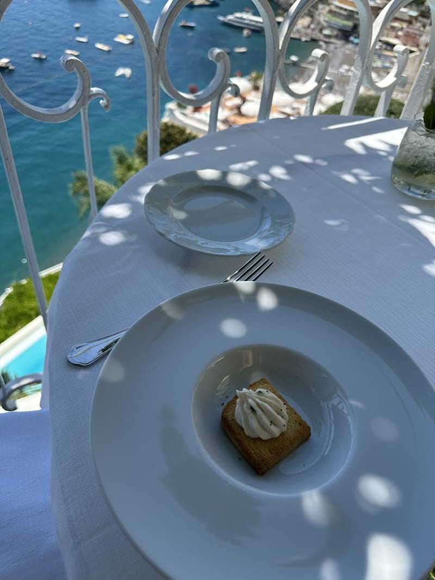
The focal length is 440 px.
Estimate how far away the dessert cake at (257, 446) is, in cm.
36.9
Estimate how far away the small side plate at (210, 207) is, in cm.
58.8
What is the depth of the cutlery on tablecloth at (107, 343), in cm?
42.4
